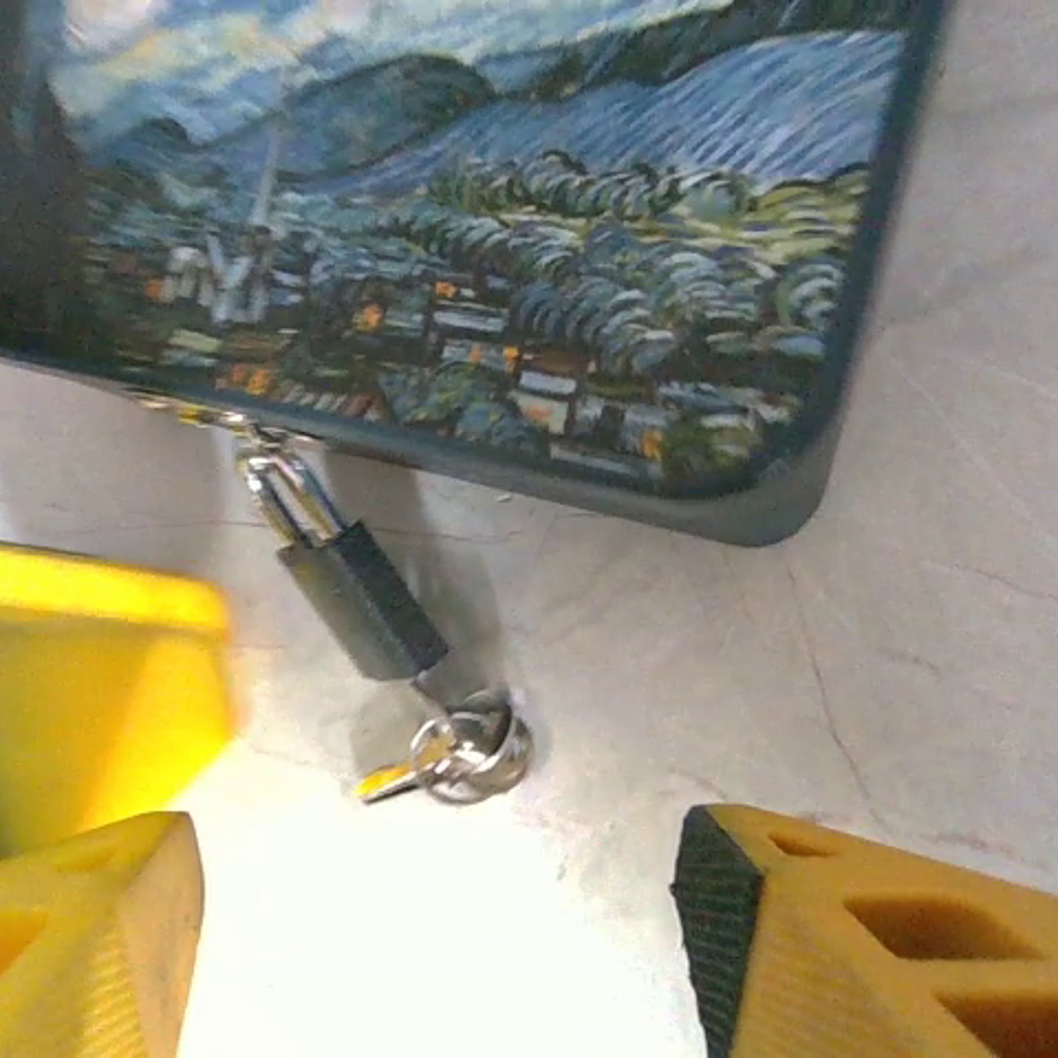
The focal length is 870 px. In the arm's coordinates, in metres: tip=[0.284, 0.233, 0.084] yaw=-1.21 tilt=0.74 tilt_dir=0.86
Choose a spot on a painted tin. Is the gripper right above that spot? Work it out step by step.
Painted tin: pixel (503, 245)
Going straight down, the gripper lands at: (602, 783)
Gap right in the picture ≈ 0.010 m (measured parallel to the ground, though from here the point appears left of the landing spot)
Gap up in the picture ≈ 0.068 m
Picture right, in the arm's axes = (cos(yaw), sin(yaw)) = (cos(-1.21), sin(-1.21)) = (0.353, -0.936)
Picture up, in the arm's axes = (-sin(yaw), cos(yaw)) = (0.936, 0.353)
Move = gap right * picture right + gap up * picture up = 0.010 * (0.353, -0.936) + 0.068 * (0.936, 0.353) = (0.067, 0.015) m
Goal = tip + move = (0.284, 0.233) + (0.067, 0.015) = (0.351, 0.248) m
Length of the move = sqrt(0.067^2 + 0.015^2) = 0.069 m
Lined up (within 0.02 m)? 0.069 >= 0.02, so no
